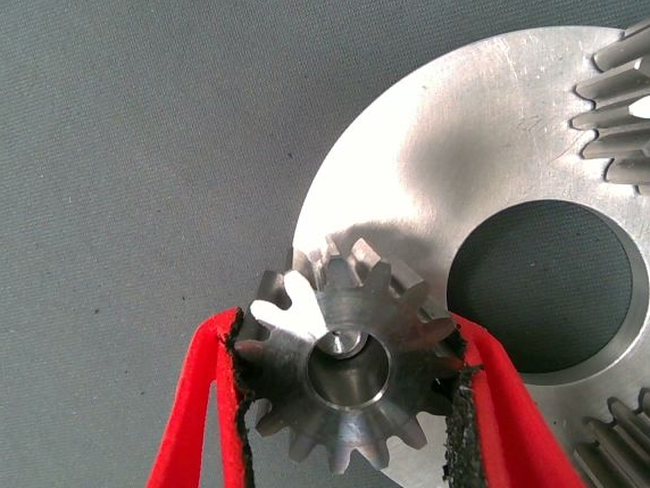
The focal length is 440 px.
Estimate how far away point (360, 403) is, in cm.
8.0
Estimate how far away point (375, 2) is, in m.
0.116
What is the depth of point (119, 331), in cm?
13.8
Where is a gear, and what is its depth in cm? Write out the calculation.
Pixel: (349, 360)
Opposite edges: (303, 274), (387, 437)
Span in the image = √((387 - 303)² + (437 - 274)²) = 183 px
Actual span ≈ 3.4 cm
Distance = focal length × actual span / span in the image = 440 × 3.4 / 183 = 8.2 cm
